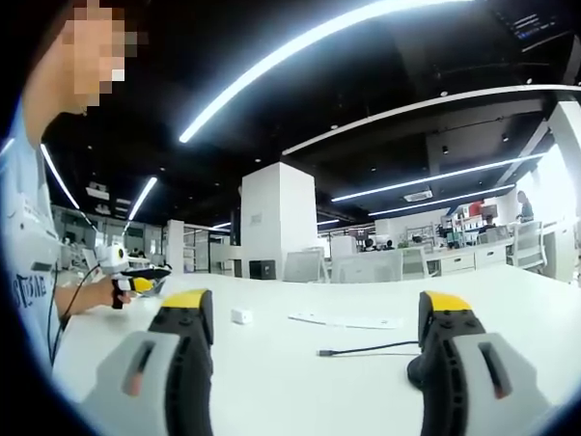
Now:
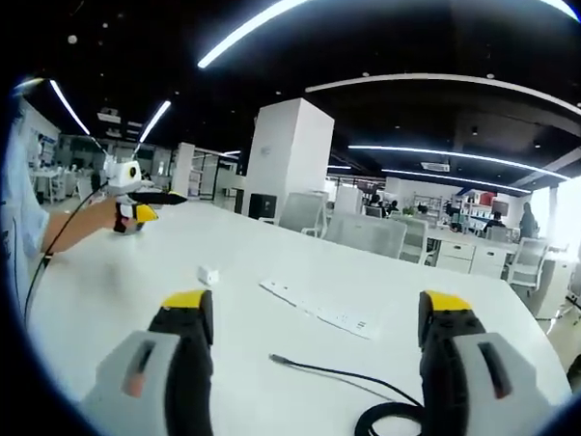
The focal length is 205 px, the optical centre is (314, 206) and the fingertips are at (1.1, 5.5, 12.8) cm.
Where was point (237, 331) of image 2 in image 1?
[282, 346]
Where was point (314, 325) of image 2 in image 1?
[344, 331]
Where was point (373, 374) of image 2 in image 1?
[407, 340]
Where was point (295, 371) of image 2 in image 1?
[339, 359]
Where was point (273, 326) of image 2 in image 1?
[311, 338]
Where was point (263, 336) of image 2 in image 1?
[304, 345]
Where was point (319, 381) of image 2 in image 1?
[361, 360]
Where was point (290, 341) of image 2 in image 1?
[328, 344]
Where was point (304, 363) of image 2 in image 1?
[347, 349]
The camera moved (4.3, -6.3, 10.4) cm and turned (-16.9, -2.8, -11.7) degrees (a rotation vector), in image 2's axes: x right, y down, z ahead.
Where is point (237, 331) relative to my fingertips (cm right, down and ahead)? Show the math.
In image 1: (282, 346)
Lens distortion: large, but it has little effect on this depth
Corrected for the turn = (282, 346) rotated by (16.9, 2.8, 11.7) degrees = (277, 263)
Parallax in y = 263 - 331 = -68 px
Pixels from centre = 263 - 206 = 57 px
Depth = (focal length × move down - pixels from centre × move ahead) / parallax = (205 × (-6.3) - 57 × 10.4) / (-68) = (-1291.5 - 592.8) / (-68) = -1884.3 / (-68) = 27.7 cm
Right of the camera ≈ -12.8 cm
Down from the camera ≈ 21.0 cm
Offset = (right, down, depth) - fingertips = (-12.8, 21.0, 27.7) - (1.1, 5.5, 12.8) = (-13.9, 15.5, 14.9) cm
Between the fingers? no
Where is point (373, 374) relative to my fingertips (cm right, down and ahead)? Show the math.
In image 1: (407, 340)
Lens distortion: too large to triangulate
Depth ≈ 20.7 cm
Right of the camera ≈ 8.3 cm
Down from the camera ≈ 24.0 cm
Offset = (right, down, depth) - fingertips = (8.3, 24.0, 20.7) - (1.1, 5.5, 12.8) = (7.2, 18.5, 7.9) cm
Between the fingers? no
